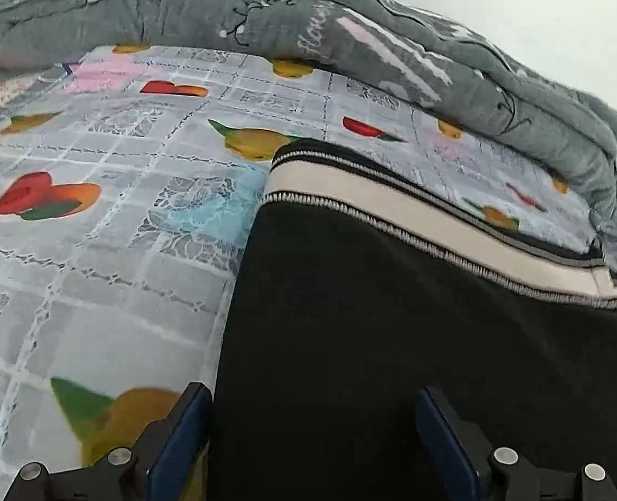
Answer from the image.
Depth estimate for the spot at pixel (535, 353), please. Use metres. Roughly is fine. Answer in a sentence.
From where the picture was taken, the spot at pixel (535, 353) is about 0.14 m away.

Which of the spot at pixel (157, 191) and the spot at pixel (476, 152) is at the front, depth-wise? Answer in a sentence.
Of the spot at pixel (157, 191) and the spot at pixel (476, 152), the camera is closer to the spot at pixel (157, 191).

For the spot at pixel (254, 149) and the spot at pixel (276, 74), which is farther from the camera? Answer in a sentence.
Checking the spot at pixel (254, 149) against the spot at pixel (276, 74), the farther from the camera turns out to be the spot at pixel (276, 74).

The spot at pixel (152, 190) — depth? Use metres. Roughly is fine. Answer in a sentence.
The camera is separated from the spot at pixel (152, 190) by 0.19 m.

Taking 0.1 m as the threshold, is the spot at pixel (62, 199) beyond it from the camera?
yes

